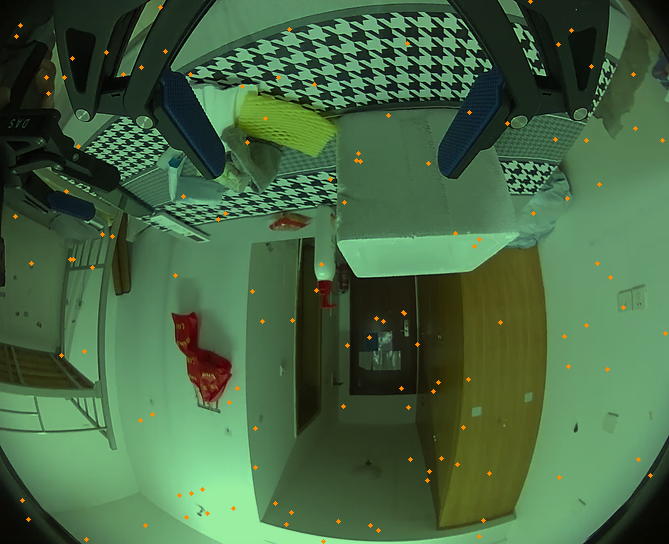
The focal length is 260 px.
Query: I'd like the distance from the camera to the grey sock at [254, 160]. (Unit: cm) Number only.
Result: 29.9
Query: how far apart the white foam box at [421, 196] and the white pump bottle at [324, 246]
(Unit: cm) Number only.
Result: 27.9
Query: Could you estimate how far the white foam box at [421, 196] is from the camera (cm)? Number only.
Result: 22.2
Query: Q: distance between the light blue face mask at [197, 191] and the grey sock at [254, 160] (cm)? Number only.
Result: 15.4
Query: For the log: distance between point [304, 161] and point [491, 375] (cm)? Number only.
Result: 148.8
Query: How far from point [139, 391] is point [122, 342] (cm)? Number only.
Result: 48.9
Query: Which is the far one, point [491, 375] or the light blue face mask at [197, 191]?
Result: point [491, 375]
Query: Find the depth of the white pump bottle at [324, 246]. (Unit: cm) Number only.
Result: 48.1
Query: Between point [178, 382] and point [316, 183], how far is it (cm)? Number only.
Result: 182.0
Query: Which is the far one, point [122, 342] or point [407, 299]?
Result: point [407, 299]
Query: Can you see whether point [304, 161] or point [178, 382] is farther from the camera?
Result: point [178, 382]
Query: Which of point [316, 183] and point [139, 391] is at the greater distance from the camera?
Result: point [139, 391]
